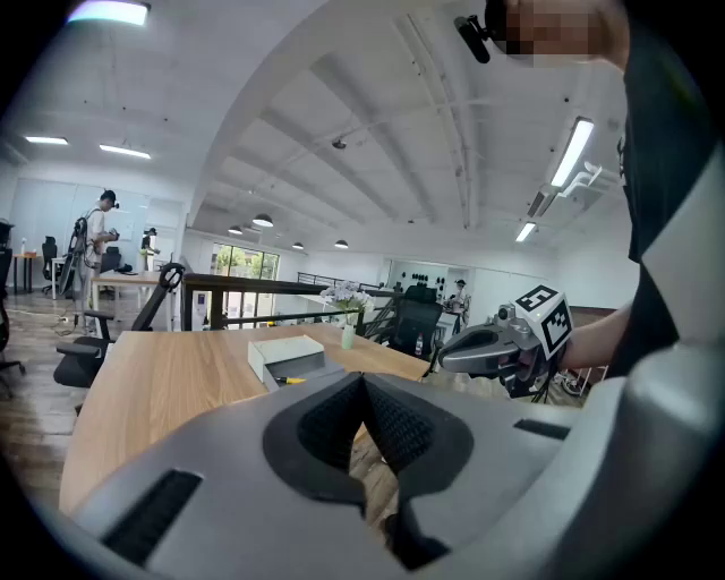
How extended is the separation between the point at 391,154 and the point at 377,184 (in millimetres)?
1316

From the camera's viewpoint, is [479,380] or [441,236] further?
[441,236]

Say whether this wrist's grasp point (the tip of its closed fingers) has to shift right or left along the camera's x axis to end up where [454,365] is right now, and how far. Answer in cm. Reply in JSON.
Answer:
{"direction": "right", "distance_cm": 11.2}

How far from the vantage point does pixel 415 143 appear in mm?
2419

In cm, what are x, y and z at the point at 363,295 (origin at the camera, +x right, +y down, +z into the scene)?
(-0.1, 3.1, 86.1)

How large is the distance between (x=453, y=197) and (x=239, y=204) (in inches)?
266.58

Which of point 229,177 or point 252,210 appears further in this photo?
point 252,210

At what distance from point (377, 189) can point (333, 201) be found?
1540mm

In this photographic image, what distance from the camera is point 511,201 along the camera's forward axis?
2979 mm

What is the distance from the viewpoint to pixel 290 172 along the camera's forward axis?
3665 mm

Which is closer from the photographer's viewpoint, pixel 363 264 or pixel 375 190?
pixel 375 190

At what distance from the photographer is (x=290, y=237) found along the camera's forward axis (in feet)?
20.854

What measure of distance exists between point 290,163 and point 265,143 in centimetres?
78.4

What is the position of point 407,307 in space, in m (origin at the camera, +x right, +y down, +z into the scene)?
(0.516, 0.218, 1.967)

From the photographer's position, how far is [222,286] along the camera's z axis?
2.423 feet

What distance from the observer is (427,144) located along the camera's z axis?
2364 mm

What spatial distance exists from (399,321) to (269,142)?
4.076 metres

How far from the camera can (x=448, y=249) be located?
217.83 inches

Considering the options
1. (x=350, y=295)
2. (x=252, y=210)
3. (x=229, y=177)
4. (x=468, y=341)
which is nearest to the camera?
(x=468, y=341)

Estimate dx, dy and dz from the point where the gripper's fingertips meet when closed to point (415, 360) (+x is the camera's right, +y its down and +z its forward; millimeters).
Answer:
(261, 319, 719)

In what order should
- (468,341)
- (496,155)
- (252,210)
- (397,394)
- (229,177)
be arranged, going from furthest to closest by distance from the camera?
1. (252,210)
2. (229,177)
3. (496,155)
4. (468,341)
5. (397,394)

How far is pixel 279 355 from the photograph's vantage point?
519mm

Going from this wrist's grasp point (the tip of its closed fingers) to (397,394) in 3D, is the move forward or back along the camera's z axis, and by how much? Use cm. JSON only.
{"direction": "back", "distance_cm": 3.1}

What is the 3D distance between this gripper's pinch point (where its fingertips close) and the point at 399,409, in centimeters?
4.0

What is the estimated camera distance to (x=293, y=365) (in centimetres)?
53.7

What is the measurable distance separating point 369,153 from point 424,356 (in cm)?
370.6

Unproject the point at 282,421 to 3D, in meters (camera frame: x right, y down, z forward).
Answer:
(-0.031, 0.051, 0.052)
